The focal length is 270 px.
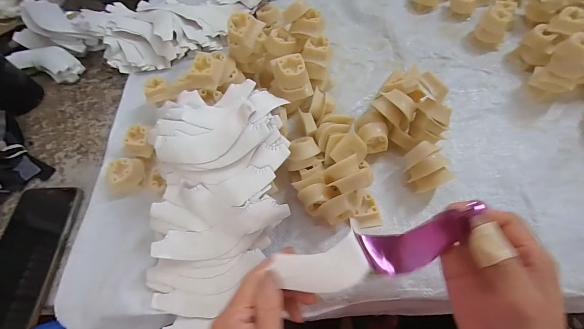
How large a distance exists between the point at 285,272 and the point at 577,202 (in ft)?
1.186

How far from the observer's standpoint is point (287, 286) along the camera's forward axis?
0.213 m

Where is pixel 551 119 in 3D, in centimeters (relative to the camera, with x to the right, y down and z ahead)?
(35.3, -6.2, 37.1)

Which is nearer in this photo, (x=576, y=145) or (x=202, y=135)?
(x=202, y=135)

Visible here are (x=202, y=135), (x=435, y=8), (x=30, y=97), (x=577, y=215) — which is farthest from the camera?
(x=435, y=8)

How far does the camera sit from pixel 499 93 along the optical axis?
15.53 inches

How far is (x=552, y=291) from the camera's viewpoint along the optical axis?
170 millimetres

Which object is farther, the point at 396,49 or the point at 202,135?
the point at 396,49

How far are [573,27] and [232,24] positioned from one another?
46.3 centimetres

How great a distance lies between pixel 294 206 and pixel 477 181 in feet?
0.757

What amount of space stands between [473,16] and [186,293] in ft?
1.979

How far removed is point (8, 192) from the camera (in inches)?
14.47

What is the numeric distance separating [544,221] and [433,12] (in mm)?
380

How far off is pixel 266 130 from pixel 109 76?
1.165 ft

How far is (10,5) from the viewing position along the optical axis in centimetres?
52.0

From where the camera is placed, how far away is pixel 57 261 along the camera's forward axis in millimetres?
319

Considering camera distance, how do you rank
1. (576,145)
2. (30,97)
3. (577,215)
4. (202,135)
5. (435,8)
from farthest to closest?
(435,8) > (30,97) > (576,145) > (577,215) > (202,135)

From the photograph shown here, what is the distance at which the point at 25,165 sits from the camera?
14.92 inches

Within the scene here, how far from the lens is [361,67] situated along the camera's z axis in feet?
1.429

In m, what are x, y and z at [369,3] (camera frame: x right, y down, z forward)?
(0.138, -0.285, 0.485)

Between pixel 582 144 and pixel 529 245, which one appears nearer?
pixel 529 245

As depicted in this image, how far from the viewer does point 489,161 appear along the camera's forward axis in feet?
1.151

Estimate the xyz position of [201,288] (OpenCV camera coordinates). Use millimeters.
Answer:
(-97, 134, 293)
